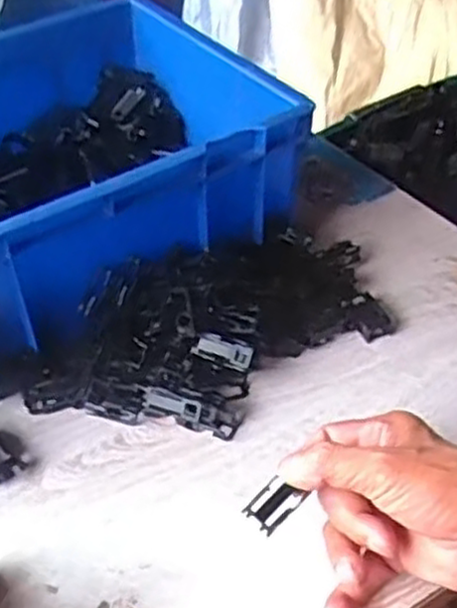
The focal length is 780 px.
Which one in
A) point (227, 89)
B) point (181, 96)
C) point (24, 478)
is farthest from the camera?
point (181, 96)

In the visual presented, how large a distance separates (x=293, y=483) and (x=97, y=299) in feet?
0.727

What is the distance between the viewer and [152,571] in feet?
1.423

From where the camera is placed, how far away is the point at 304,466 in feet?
1.300

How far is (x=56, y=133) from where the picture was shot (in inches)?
28.67

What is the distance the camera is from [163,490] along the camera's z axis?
1.566 ft

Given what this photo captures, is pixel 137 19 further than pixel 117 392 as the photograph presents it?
Yes

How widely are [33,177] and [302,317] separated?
27.9 cm

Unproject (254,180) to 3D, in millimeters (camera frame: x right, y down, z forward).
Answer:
(19, -88, 580)

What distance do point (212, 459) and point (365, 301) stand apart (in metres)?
0.183

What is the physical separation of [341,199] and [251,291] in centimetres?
20.0

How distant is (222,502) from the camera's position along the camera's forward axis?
46.8 centimetres

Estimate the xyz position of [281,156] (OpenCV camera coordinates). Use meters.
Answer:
(0.038, -0.104, 0.579)

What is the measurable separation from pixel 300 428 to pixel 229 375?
0.062 metres

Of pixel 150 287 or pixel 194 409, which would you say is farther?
pixel 150 287

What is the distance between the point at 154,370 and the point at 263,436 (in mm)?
87

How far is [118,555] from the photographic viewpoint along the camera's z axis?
0.442 metres

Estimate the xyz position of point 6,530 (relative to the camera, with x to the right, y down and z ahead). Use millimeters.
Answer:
(-134, 137, 455)

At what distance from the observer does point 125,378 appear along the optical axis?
533 millimetres

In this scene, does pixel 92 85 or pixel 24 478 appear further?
pixel 92 85

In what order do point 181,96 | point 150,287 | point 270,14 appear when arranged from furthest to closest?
point 270,14, point 181,96, point 150,287

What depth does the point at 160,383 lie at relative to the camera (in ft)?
1.696

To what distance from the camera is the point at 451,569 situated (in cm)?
37.3
